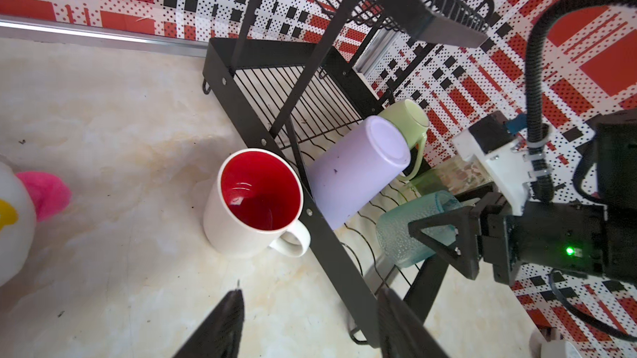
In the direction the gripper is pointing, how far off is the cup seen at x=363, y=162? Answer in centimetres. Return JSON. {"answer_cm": 14.8}
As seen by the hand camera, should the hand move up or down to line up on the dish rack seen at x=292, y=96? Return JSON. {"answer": "up"}
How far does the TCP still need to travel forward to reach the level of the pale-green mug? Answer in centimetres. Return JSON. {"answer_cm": 30.0}
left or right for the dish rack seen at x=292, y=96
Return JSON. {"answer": "left"}
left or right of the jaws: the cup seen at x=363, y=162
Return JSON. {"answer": "right"}
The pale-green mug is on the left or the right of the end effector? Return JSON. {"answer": "right"}
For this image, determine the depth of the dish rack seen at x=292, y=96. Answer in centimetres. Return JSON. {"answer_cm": 24.2}
